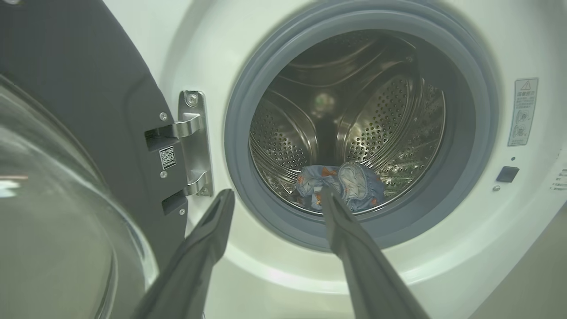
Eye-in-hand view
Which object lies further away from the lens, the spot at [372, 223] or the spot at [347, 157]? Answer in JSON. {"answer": "spot at [347, 157]"}
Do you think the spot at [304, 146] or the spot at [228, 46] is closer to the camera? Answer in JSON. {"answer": "spot at [228, 46]"}
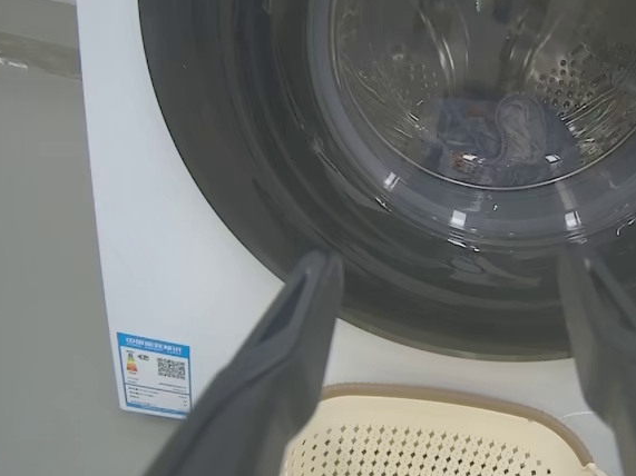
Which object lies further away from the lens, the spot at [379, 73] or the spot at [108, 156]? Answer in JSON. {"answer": "spot at [108, 156]"}
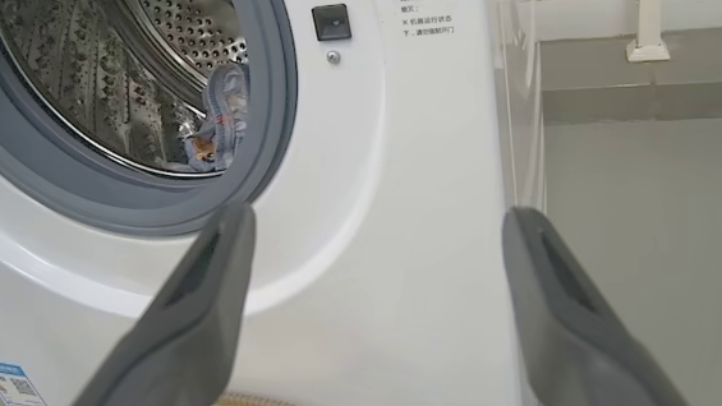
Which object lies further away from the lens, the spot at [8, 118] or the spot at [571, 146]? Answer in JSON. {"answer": "spot at [571, 146]"}
